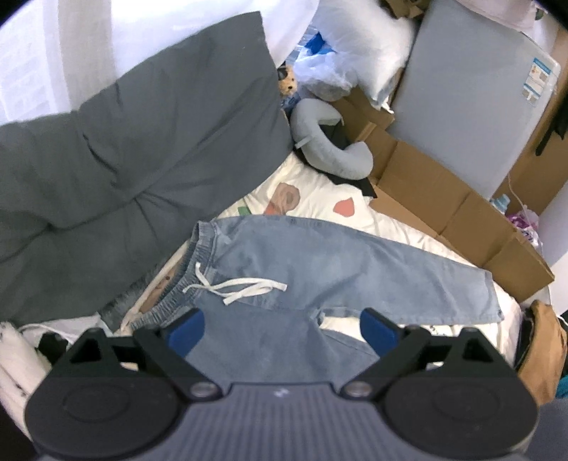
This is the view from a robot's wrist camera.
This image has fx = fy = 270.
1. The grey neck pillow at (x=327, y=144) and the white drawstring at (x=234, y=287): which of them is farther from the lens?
The grey neck pillow
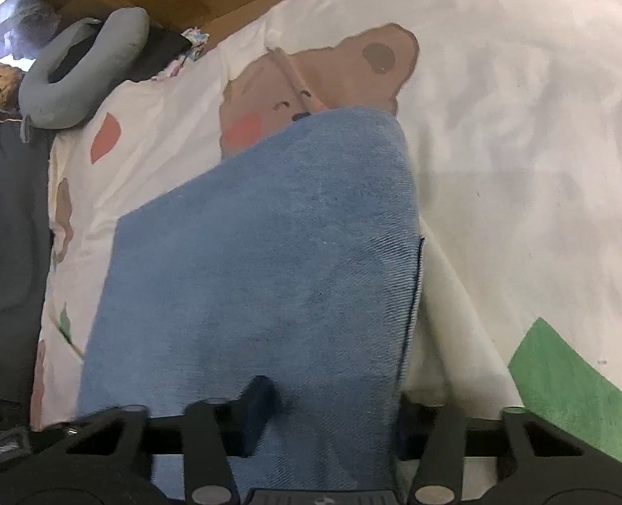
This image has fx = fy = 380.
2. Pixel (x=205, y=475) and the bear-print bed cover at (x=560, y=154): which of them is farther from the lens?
The bear-print bed cover at (x=560, y=154)
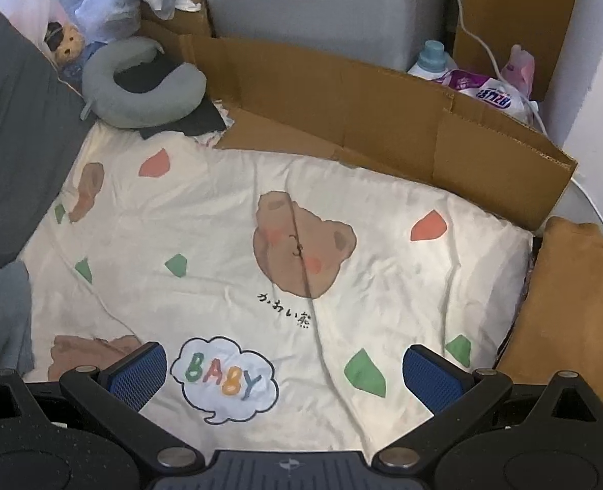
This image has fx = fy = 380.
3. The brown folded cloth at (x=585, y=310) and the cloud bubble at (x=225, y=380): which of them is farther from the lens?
The cloud bubble
